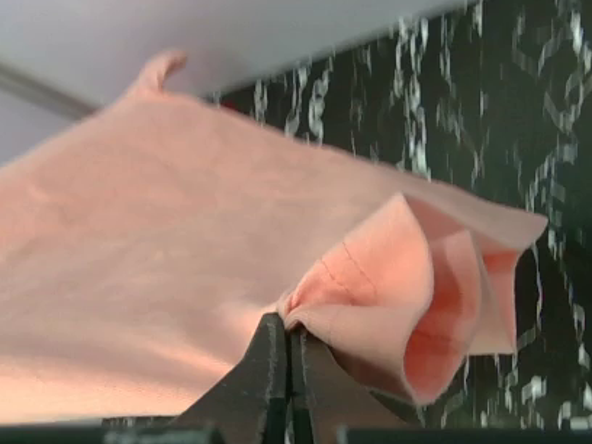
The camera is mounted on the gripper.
The camera's distance to pixel (264,15) comes out to 69 cm.
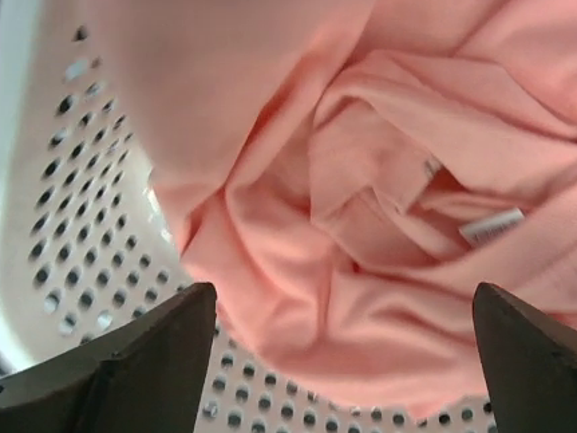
The camera's distance to pixel (320,148) comes out to 19 cm.
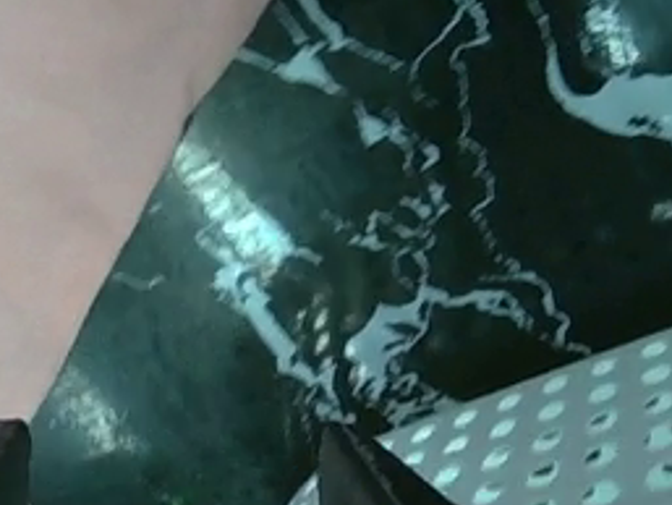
The camera's distance to pixel (273,234) comes out to 25 cm.
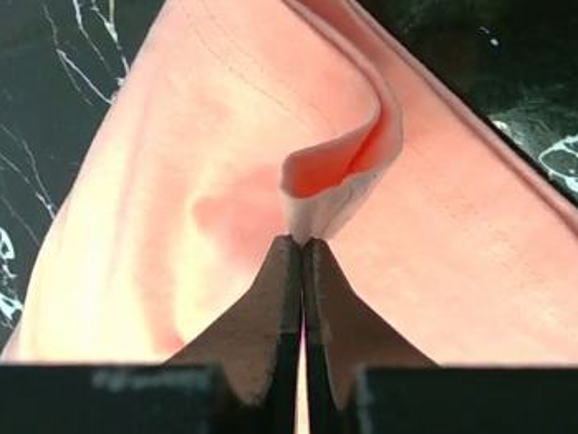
The camera's distance to pixel (184,43) comes out to 19 cm.
